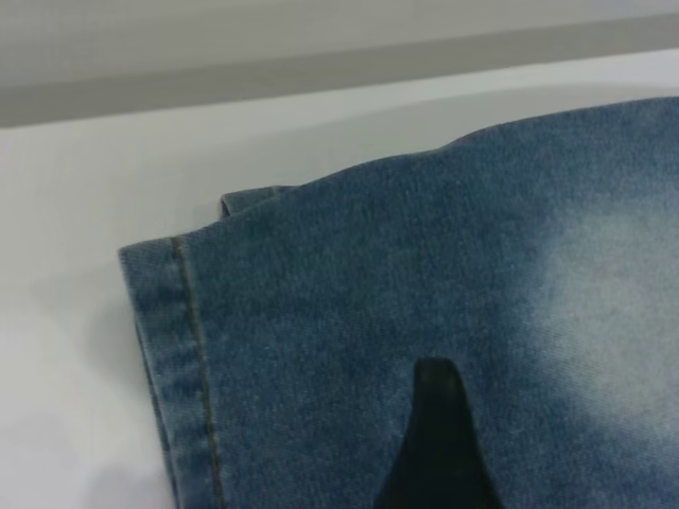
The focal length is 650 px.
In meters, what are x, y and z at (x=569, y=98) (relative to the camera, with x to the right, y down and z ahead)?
(0.097, -0.072, 0.285)

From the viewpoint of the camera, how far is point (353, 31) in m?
0.290

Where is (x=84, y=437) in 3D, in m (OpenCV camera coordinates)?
(-0.086, 0.057, 0.215)

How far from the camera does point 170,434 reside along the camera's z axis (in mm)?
215

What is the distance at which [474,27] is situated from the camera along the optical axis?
30.2cm

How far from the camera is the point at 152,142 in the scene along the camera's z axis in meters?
0.244

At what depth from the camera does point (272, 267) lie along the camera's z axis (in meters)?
0.218

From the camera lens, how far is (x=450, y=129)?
270mm

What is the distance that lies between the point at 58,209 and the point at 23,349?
0.164 ft

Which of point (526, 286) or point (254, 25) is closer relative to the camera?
point (526, 286)

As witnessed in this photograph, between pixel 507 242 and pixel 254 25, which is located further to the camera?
pixel 254 25

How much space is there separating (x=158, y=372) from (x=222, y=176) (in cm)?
7.7

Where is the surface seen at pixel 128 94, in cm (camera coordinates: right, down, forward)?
(-8.4, -6.5, 25.4)

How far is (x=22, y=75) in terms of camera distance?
0.259m

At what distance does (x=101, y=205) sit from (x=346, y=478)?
5.05 inches

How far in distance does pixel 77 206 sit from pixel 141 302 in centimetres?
4.5

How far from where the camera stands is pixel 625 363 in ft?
0.717

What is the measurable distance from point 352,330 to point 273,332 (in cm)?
2.6

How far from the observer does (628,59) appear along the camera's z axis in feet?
0.975

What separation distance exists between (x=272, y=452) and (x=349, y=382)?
0.033 m

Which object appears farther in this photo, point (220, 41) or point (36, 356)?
point (220, 41)
